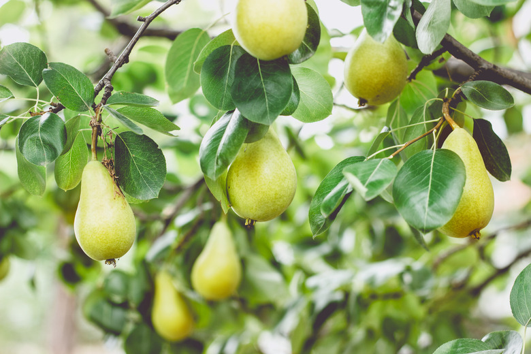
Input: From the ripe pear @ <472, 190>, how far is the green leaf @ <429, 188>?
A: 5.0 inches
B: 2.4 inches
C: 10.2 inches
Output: B
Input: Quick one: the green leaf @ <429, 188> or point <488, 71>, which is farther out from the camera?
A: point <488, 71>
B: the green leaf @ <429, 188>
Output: A
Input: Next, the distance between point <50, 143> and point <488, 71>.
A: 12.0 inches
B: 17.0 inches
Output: B
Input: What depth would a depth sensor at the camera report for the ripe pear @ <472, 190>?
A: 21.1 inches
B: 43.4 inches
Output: A
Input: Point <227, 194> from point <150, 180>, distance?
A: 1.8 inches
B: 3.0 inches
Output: B
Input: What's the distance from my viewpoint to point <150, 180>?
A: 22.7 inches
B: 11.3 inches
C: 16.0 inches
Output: A
